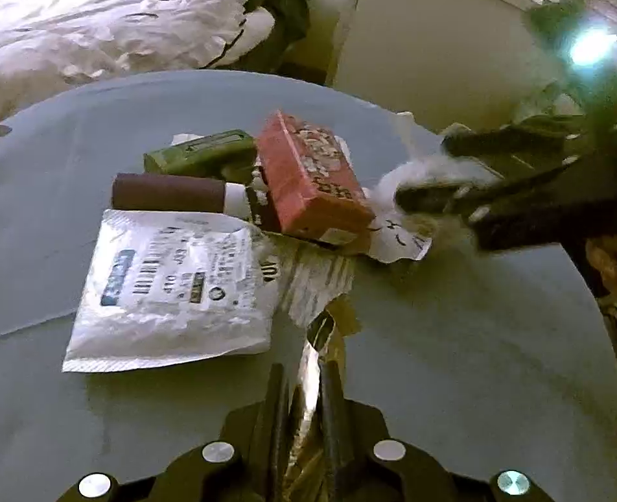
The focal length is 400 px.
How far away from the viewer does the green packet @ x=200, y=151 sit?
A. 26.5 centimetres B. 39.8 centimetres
A
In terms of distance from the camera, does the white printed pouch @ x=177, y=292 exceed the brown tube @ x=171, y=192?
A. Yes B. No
B
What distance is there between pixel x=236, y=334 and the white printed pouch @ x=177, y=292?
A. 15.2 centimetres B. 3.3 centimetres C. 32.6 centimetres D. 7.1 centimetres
B
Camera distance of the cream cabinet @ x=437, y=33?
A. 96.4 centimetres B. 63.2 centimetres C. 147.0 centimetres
B
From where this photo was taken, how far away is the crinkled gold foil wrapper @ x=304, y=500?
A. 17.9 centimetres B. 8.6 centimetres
B
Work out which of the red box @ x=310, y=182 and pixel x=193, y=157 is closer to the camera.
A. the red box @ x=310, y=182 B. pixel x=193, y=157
A
